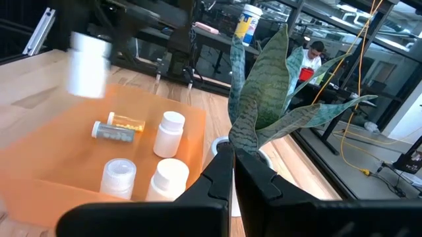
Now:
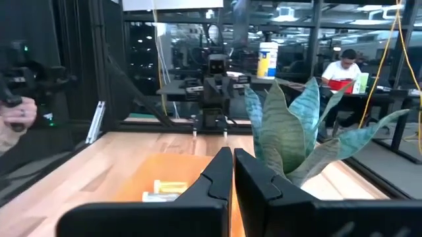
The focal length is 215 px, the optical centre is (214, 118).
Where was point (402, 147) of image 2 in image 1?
[329, 139]
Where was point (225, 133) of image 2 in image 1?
[190, 85]
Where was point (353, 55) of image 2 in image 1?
[320, 48]
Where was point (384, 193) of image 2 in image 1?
[317, 168]
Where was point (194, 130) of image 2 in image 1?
[159, 73]
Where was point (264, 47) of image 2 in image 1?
[248, 9]
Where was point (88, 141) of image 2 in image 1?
[26, 52]
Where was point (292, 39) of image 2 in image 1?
[271, 14]
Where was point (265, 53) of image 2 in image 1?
[247, 17]
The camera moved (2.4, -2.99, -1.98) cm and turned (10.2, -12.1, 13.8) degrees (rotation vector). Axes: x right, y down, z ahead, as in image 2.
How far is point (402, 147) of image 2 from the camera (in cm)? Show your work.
Match in image 1: (329, 139)
Lens distortion: small
Corrected for the turn = (329, 139) rotated by (-10.2, 12.1, -13.8) degrees = (407, 145)
Parallax in x = 407 - 402 = 5 px, too small to triangulate
Depth ≈ 245.9 cm
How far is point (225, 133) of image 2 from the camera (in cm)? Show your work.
Match in image 1: (190, 85)
Lens distortion: small
Corrected for the turn = (190, 85) rotated by (-10.2, 12.1, -13.8) degrees = (233, 124)
Parallax in y = 124 - 133 = -9 px, too small to triangulate
Depth ≈ 75.1 cm
